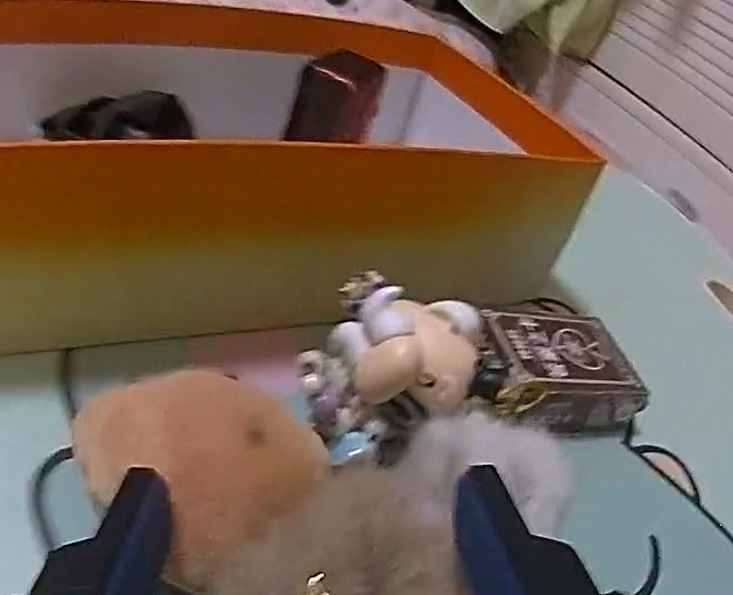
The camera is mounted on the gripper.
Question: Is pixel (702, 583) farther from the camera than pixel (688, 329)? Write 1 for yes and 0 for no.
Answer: 0

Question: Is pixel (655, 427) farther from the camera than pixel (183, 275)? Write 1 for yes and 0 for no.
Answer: 1

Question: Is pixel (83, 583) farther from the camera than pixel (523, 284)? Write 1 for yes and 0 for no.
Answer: 0

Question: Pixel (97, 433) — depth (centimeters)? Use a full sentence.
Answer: Along the camera's viewing axis, pixel (97, 433) is 11.3 cm out.

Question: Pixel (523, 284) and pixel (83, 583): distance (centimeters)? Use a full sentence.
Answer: Measured point to point, pixel (523, 284) and pixel (83, 583) are 19.1 cm apart.

